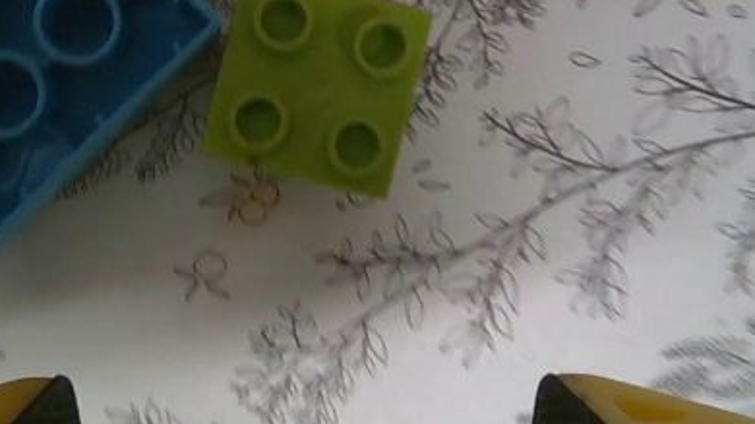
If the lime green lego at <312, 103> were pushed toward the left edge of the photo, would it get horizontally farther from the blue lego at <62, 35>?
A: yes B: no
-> B
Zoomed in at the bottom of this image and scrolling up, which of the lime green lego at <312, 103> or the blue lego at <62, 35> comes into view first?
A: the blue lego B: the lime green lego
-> B
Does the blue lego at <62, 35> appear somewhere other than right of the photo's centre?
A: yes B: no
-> A
